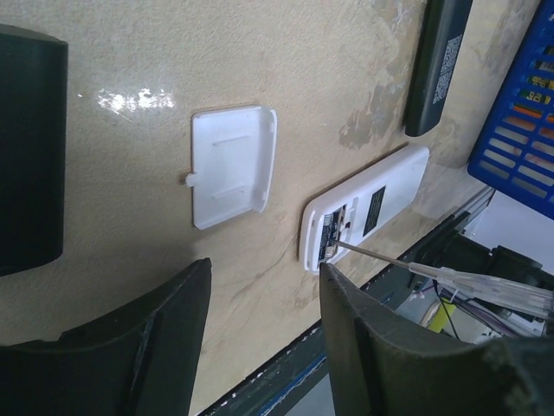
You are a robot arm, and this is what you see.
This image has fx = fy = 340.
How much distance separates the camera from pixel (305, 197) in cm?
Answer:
19.4 cm
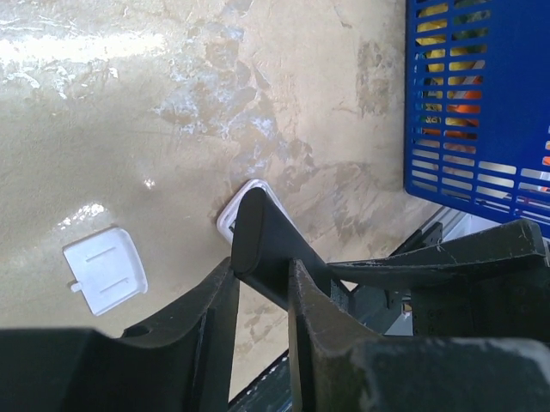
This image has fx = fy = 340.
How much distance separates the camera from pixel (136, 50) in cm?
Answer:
19.4 cm
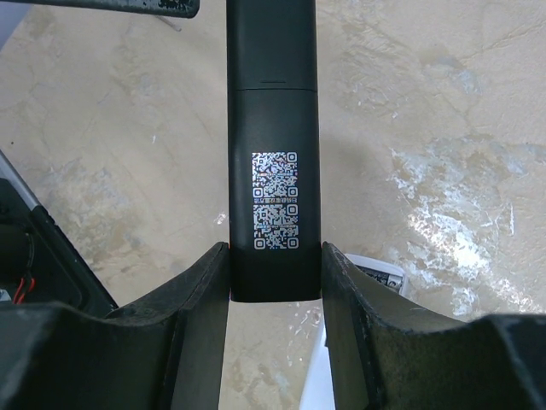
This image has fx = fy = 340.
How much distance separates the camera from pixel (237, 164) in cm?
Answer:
13.9 cm
